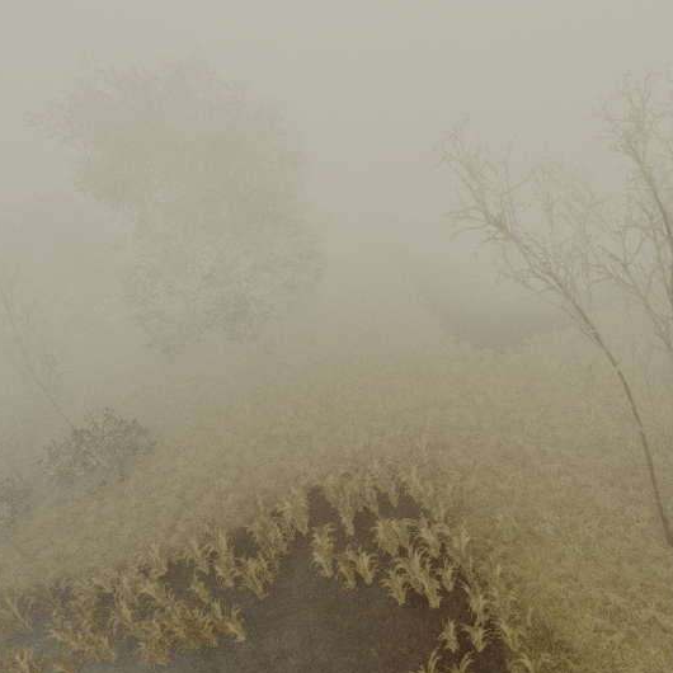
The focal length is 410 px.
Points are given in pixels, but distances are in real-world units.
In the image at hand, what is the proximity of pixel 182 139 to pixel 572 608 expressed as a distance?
31224 mm

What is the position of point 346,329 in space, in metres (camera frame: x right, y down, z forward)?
(0.74, -0.53, 28.34)

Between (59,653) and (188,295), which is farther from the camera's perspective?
(188,295)

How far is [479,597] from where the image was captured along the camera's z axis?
409 inches

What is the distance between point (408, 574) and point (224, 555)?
6.60 meters

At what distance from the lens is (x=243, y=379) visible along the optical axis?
26677 mm

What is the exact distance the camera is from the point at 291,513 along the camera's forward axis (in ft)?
47.2

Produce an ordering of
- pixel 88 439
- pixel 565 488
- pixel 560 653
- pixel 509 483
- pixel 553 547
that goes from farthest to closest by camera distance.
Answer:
pixel 88 439, pixel 509 483, pixel 565 488, pixel 553 547, pixel 560 653

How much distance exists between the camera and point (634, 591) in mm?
10307

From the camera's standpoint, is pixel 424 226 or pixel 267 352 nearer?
pixel 267 352

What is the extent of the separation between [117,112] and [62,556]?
22971mm

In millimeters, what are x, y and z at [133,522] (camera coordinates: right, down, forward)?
(-8224, 7577, 17365)

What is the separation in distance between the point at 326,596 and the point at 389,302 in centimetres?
2140

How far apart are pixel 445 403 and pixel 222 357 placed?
17.5 m

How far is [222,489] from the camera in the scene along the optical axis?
18084 millimetres

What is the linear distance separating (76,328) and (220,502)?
32.2 m

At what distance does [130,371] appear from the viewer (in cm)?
3288

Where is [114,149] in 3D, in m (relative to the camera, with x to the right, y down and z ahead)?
(-11.40, -9.72, 21.38)

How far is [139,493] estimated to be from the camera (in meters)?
19.2

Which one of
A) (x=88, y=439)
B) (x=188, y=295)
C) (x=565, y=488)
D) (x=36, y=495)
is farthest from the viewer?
(x=188, y=295)

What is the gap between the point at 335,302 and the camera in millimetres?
33414

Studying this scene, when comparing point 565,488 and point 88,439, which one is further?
point 88,439

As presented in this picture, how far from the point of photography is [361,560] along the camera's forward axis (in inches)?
474
